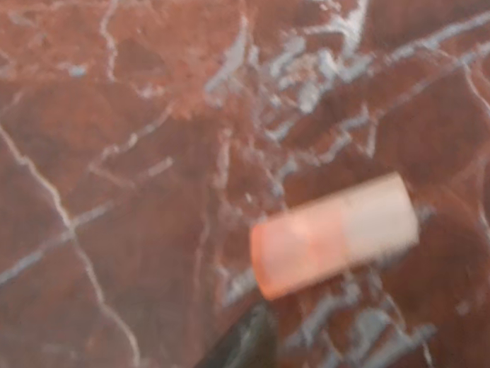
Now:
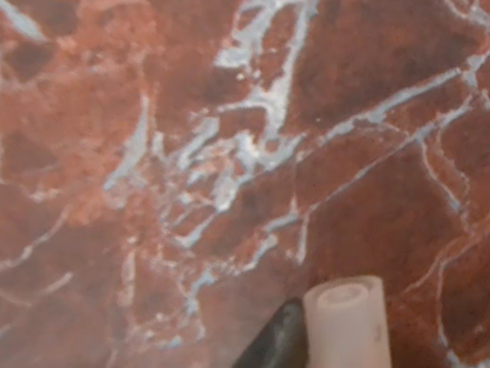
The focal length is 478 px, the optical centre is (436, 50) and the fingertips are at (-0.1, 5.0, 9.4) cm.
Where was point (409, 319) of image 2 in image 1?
[457, 204]
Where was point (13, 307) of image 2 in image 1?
[117, 187]
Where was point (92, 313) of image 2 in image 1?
[189, 194]
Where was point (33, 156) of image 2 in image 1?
[144, 59]
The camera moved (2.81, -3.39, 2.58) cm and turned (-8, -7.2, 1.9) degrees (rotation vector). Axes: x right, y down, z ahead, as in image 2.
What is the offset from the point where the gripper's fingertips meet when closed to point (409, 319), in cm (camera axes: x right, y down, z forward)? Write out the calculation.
Same point in image 1: (457, 204)
Lens distortion: small
Without the rotation = (457, 204) rotated by (8, 7.2, -1.9) degrees = (520, 133)
Parallax in y = 133 − 319 = -186 px
Pixels from centre = 133 − 50 = 83 px
Depth = (focal length × move down − pixels from centre × move ahead) ÷ parallax = (478 × (-3.39) − 83 × 2.58) ÷ (-186) = (-1620.42 − 214.14) ÷ (-186) = -1834.56 ÷ (-186) = 9.9 cm
Right of the camera ≈ -0.5 cm
Down from the camera ≈ 5.2 cm
From the fingertips = (right, down, depth) − fingertips = (-0.5, 5.2, 9.9) − (-0.1, 5.0, 9.4) = (-0.4, 0.2, 0.5) cm
Is that point where the fingertips would close? yes
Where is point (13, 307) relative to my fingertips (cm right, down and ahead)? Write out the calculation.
Same point in image 1: (117, 187)
Lens distortion: small
Without the rotation = (117, 187) rotated by (8, 7.2, -1.9) degrees = (208, 119)
Parallax in x = 208 − 13 = 195 px
Pixels from centre = 208 − 436 = -228 px
Depth = (focal length × move right − pixels from centre × move ahead) ÷ parallax = (478 × 2.81 − (-228) × 2.58) ÷ 195 = (1343.18 − (-588.24)) ÷ 195 = 1931.42 ÷ 195 = 9.9 cm
Right of the camera ≈ -8.8 cm
Down from the camera ≈ 5.0 cm
From the fingertips = (right, down, depth) − fingertips = (-8.8, 5.0, 9.9) − (-0.1, 5.0, 9.4) = (-8.7, 0.0, 0.5) cm
Is that point where the fingertips would close? no
